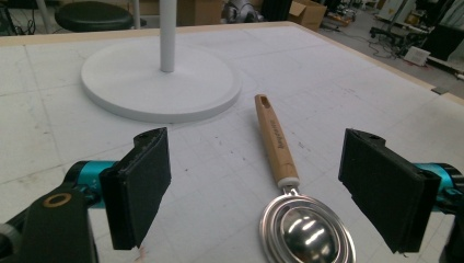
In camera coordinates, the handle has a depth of 8 in.
